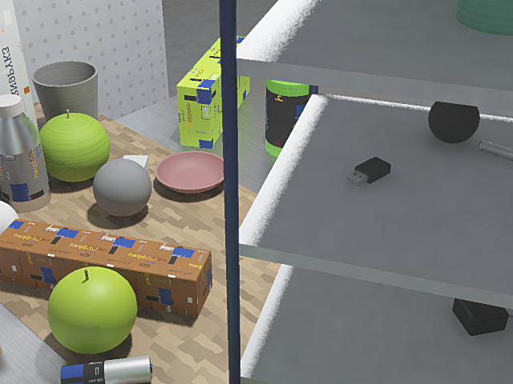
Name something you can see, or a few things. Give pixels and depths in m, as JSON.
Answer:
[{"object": "bottle", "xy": [21, 159], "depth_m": 0.705}, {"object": "bowl", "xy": [191, 171], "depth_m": 0.808}]

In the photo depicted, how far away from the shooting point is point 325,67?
373 millimetres

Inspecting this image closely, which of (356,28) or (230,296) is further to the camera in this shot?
(230,296)

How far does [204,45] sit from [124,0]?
1977 mm

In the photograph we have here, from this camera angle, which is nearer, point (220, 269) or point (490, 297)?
point (490, 297)

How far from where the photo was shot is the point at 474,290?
422 mm

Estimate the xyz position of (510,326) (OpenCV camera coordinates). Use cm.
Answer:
(22.3, 11.8, 58.3)

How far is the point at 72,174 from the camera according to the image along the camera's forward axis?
2.493 ft

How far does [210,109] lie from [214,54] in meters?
0.11

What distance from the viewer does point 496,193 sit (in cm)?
51.3

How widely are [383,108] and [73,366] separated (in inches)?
14.24

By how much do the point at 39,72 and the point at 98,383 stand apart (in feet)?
1.51

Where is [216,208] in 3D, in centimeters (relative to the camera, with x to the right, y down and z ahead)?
(-4.5, 1.9, 75.0)

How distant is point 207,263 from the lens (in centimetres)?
60.9

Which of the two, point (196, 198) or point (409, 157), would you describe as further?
point (196, 198)

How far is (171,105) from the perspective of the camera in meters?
0.97

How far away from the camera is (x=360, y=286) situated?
2.050ft

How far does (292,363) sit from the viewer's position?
546 mm
